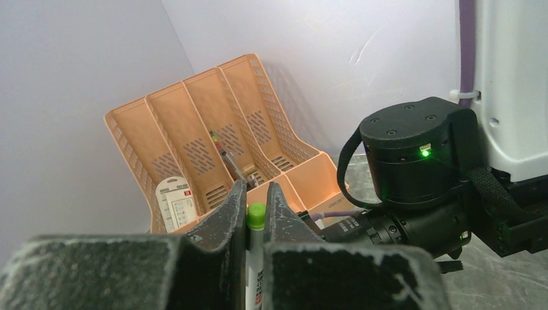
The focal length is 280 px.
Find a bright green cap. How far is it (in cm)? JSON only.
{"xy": [257, 208], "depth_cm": 11.2}
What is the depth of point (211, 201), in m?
0.659
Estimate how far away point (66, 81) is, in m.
0.542
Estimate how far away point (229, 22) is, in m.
0.658
